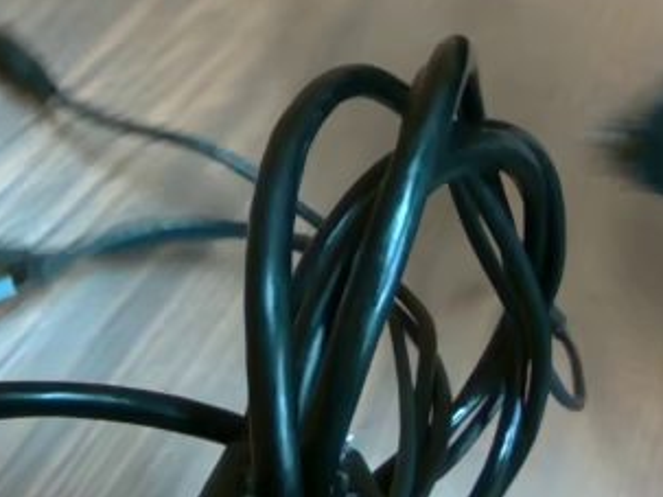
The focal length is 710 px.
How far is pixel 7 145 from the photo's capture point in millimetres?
263

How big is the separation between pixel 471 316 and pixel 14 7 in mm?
237

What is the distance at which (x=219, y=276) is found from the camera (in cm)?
28.7

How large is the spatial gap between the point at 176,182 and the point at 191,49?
0.06m

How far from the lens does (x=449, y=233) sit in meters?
0.34

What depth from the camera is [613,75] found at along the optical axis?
413mm

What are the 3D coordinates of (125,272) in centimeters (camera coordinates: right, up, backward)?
(-7.9, -0.9, -27.1)

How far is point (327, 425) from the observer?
0.09 meters

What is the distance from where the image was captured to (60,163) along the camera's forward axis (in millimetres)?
269

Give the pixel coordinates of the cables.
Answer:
(375, 272)

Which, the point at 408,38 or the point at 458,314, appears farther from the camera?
the point at 408,38

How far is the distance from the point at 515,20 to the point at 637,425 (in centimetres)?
22.1

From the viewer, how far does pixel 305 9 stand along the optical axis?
0.33 meters

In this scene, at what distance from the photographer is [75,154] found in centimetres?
27.3

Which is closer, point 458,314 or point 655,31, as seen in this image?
point 458,314

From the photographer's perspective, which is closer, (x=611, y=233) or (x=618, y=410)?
(x=618, y=410)

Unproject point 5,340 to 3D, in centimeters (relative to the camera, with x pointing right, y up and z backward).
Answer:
(-11.6, -3.3, -24.8)

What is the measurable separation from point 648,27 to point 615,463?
260 millimetres
